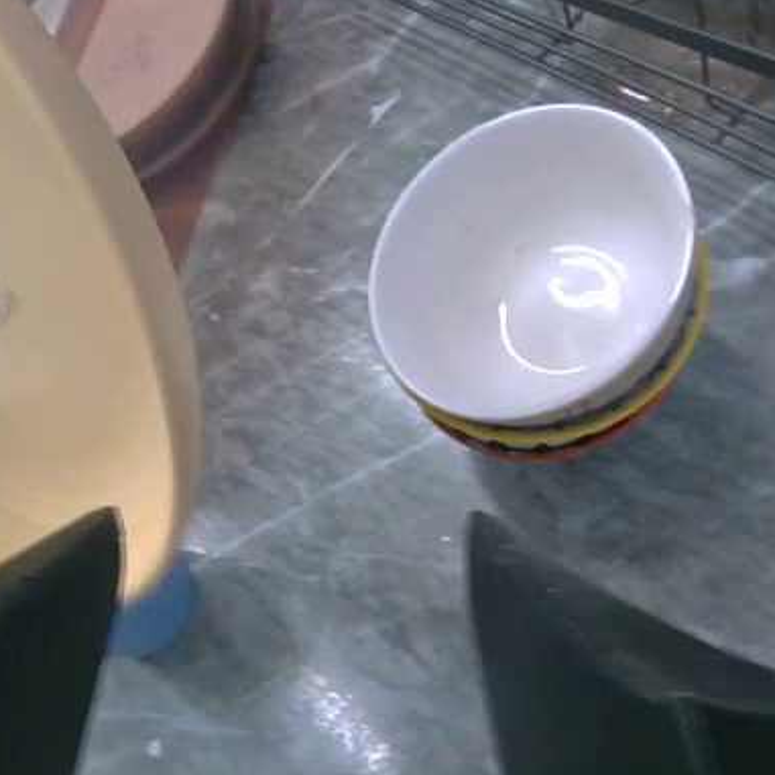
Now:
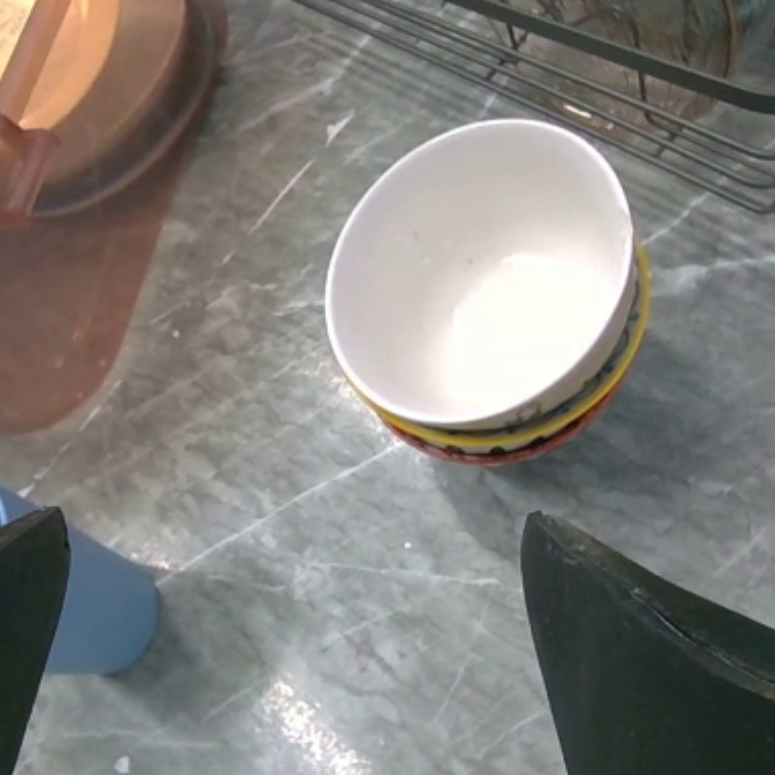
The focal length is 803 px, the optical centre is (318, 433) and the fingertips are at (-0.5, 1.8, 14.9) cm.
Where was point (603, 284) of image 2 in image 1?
[661, 279]
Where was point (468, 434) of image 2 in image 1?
[513, 430]
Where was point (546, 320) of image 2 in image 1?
[597, 313]
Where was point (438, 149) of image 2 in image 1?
[490, 133]
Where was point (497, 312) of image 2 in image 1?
[546, 303]
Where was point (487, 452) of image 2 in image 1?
[531, 448]
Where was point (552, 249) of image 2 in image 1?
[607, 240]
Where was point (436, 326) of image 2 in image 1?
[482, 317]
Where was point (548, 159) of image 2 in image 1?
[604, 146]
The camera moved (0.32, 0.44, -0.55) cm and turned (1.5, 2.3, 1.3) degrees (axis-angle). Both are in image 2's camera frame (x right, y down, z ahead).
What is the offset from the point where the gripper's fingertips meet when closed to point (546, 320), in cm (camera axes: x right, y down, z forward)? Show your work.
Match in image 1: (597, 313)
Lens distortion: small
With the camera's turn undone = (597, 313) rotated by (-1.5, -2.3, -1.3) degrees = (558, 330)
Shift in x = 558 - 546 = 12 px
Pixels from centre = 558 - 318 = 240 px
Depth = (focal length × move right - pixels from centre × move ahead) / shift = (803 × 0.32 - 240 × (-0.55)) / 12 = (256.96 - (-132)) / 12 = 388.96 / 12 = 32.4 cm
Right of the camera = (x - centre x) × depth / focal length = (546 - 318) × 32.4 / 803 = 9.2 cm
Down from the camera = (y - centre y) × depth / focal length = (320 - 433) × 32.4 / 803 = -4.6 cm
Offset = (right, down, depth) - fingertips = (9.2, -4.6, 32.4) - (-0.5, 1.8, 14.9) = (9.7, -6.4, 17.5) cm
Between the fingers? no
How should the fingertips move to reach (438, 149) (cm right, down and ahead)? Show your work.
Match in image 1: (490, 133)
Lens distortion: small
With the camera's turn undone = (490, 133) rotated by (-1.5, -2.3, -1.3) degrees = (449, 155)
Shift in x = 449 - 438 = 11 px
Pixels from centre = 449 - 318 = 131 px
Depth = (focal length × move right - pixels from centre × move ahead) / shift = (803 × 0.32 - 131 × (-0.55)) / 11 = (256.96 - (-72.05)) / 11 = 329.01 / 11 = 29.9 cm
Right of the camera = (x - centre x) × depth / focal length = (438 - 318) × 29.9 / 803 = 4.5 cm
Down from the camera = (y - centre y) × depth / focal length = (149 - 433) × 29.9 / 803 = -10.6 cm
Offset = (right, down, depth) - fingertips = (4.5, -10.6, 29.9) - (-0.5, 1.8, 14.9) = (5.0, -12.4, 15.0) cm
Between the fingers? no
